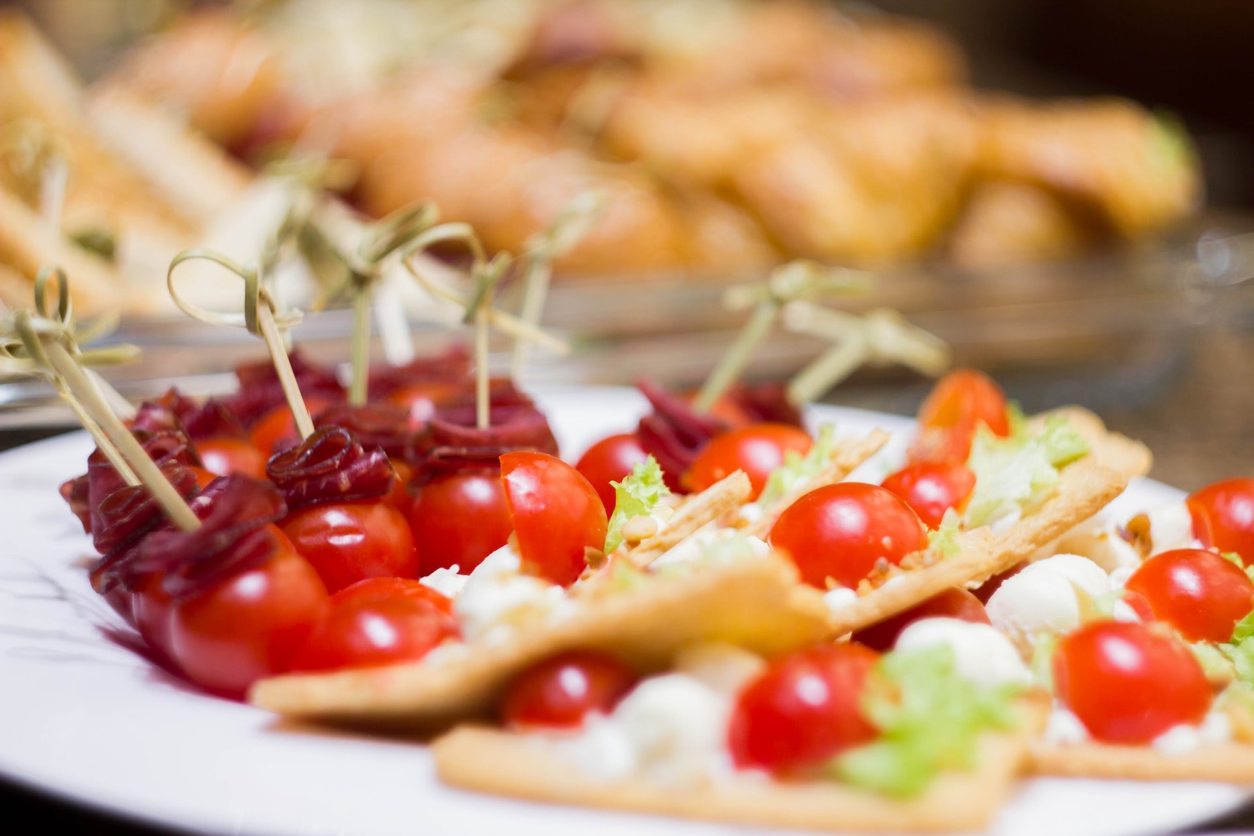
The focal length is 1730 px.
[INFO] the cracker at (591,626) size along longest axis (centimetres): 8
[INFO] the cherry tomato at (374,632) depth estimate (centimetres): 28
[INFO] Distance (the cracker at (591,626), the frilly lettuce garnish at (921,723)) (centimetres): 5
